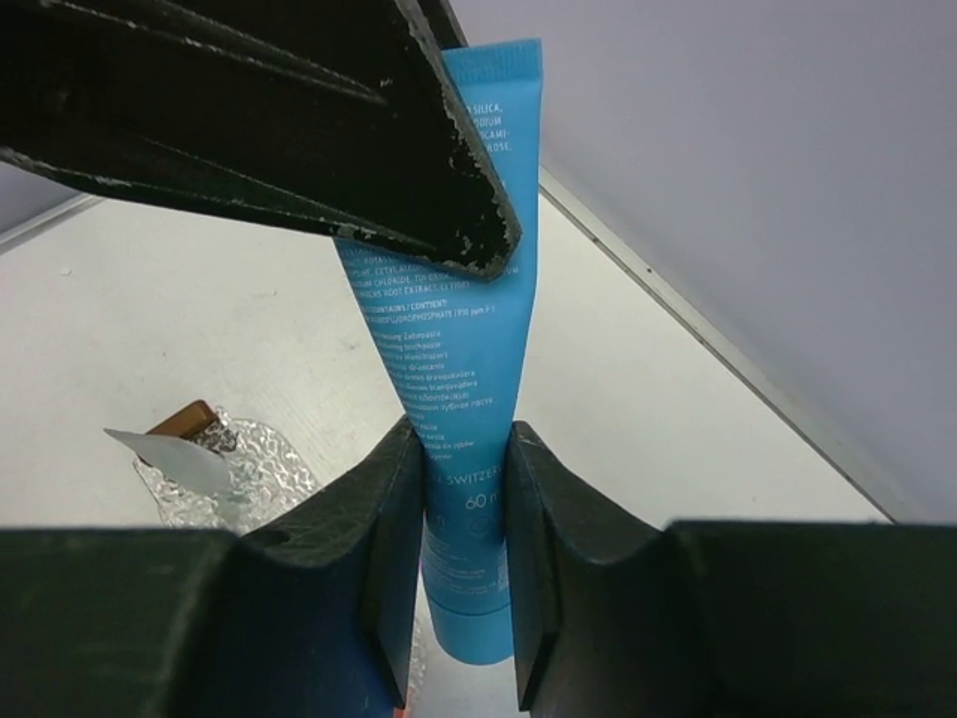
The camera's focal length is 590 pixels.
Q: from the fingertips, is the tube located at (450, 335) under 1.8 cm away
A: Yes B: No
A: B: No
